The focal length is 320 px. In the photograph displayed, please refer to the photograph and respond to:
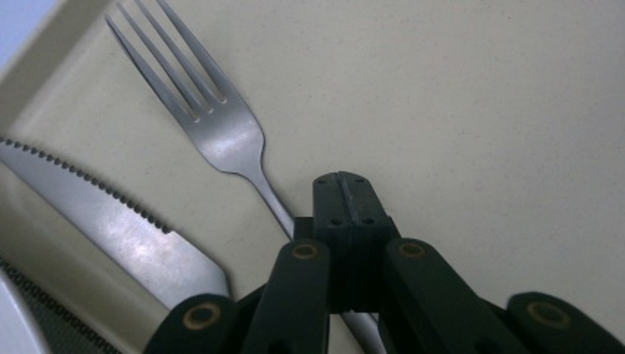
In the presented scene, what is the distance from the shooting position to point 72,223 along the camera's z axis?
0.112 metres

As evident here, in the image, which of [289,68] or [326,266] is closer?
[326,266]

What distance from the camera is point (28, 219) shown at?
116 mm

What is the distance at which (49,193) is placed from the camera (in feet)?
0.371

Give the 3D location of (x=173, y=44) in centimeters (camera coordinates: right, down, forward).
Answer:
(-5.3, -5.0, 12.1)

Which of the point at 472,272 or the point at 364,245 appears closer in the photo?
the point at 364,245

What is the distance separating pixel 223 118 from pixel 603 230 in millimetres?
142

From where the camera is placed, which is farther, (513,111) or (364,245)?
(513,111)

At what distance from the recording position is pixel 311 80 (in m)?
0.121

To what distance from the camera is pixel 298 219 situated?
8.8 cm

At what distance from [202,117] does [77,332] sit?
0.087 meters

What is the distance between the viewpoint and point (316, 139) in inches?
4.65

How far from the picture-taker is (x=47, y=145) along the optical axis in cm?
12.0

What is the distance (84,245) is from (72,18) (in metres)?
0.084

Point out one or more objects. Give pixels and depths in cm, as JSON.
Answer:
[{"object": "steel fork", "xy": [221, 133], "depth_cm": 11.8}, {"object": "beige tray", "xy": [478, 111], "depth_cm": 11.8}, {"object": "serrated knife", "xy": [111, 227], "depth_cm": 11.2}]

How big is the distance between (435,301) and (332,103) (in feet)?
0.267

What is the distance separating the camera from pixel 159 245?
112mm

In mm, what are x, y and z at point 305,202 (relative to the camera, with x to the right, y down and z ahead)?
(-2, 9, 115)
